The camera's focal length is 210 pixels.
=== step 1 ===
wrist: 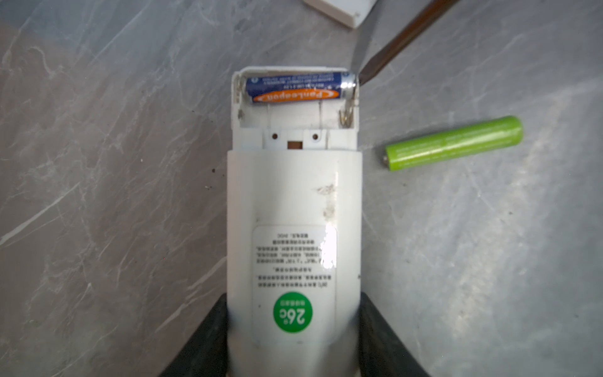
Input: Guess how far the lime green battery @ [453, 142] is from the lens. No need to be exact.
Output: 3 inches.
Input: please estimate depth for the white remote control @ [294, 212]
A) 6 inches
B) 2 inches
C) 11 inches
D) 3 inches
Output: D
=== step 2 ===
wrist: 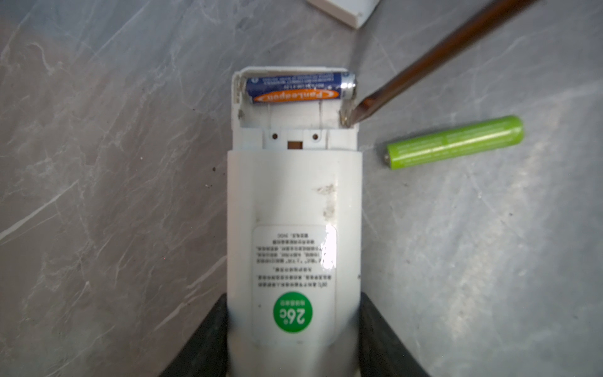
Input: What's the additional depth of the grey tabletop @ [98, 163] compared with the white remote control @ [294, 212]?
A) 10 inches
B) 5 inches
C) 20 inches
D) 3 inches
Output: D
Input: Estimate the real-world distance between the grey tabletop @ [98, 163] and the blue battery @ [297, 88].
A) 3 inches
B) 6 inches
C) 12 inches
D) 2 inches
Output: B
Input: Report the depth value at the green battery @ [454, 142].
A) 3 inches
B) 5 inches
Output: A
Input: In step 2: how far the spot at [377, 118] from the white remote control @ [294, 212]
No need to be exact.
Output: 2 inches.
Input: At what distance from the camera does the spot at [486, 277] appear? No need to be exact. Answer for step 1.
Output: 3 inches.
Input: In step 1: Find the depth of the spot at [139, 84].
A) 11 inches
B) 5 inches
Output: B
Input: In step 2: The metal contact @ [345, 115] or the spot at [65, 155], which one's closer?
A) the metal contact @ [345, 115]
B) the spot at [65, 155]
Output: A
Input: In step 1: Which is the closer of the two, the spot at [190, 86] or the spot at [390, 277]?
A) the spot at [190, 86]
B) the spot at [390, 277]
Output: B
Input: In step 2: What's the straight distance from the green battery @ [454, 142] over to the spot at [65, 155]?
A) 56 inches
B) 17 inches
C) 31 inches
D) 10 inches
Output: D
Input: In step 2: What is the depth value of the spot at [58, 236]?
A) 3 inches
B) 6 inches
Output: B
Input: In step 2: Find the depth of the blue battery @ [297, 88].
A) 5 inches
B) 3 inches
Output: B
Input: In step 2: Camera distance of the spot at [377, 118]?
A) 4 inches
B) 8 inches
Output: A
